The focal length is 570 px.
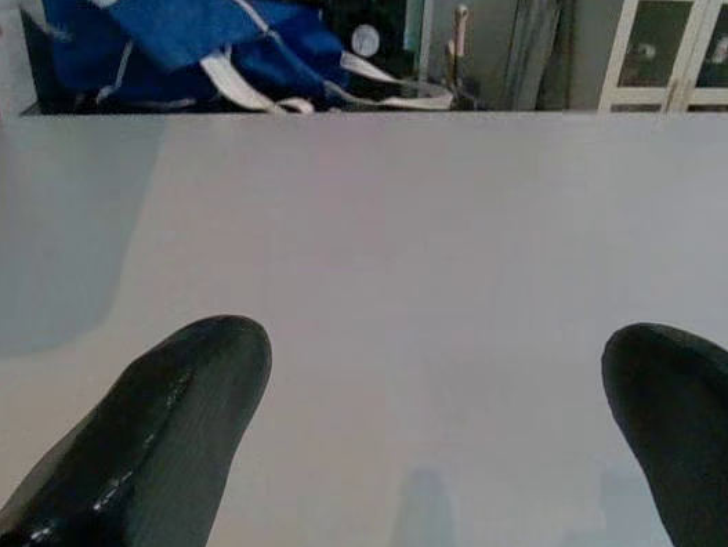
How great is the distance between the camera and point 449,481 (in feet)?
0.682

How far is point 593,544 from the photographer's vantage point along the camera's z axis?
0.186 m

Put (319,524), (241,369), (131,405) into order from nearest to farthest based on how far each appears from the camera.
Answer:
(131,405)
(241,369)
(319,524)

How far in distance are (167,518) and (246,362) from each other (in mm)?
33

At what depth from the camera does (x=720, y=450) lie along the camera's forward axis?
0.228 ft

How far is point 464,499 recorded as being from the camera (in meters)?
0.202

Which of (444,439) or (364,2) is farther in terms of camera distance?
(364,2)

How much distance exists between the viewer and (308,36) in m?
0.779

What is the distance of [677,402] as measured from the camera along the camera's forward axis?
8.0 centimetres

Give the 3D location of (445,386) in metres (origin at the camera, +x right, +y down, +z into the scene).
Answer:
(0.037, 0.051, 0.252)

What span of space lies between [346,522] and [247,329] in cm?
12.1

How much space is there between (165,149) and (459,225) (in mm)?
279

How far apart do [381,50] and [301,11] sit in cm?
18.3

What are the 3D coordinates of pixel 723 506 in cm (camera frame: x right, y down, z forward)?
(4.6, 3.0, 6.8)

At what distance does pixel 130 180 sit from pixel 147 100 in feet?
0.935

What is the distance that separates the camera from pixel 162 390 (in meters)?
0.072

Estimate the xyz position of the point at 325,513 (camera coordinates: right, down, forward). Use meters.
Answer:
(-0.014, 0.084, 0.194)

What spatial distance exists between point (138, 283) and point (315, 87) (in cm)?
50.8

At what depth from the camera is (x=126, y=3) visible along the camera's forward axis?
2.113ft

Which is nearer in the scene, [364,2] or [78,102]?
[78,102]

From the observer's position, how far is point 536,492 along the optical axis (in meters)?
0.204

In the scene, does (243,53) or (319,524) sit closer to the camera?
(319,524)

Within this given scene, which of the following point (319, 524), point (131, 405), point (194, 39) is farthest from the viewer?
point (194, 39)
